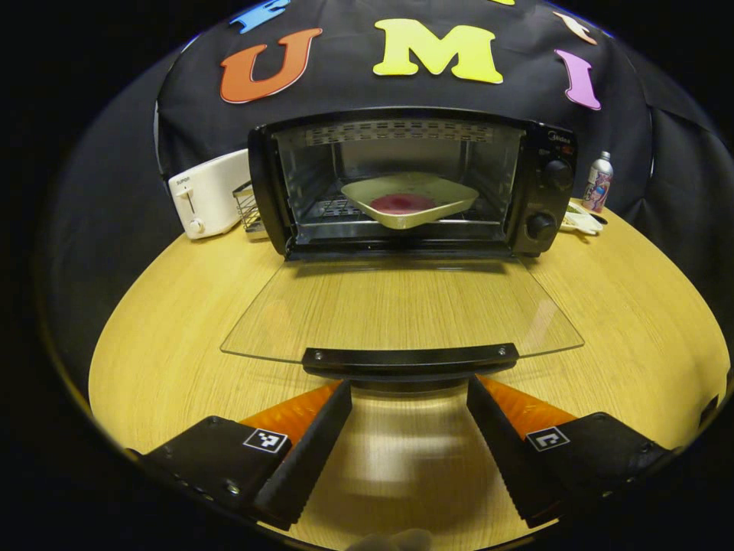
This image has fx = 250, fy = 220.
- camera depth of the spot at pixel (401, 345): 18.7 centimetres
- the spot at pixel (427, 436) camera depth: 12.4 centimetres
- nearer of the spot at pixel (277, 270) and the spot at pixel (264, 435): the spot at pixel (264, 435)
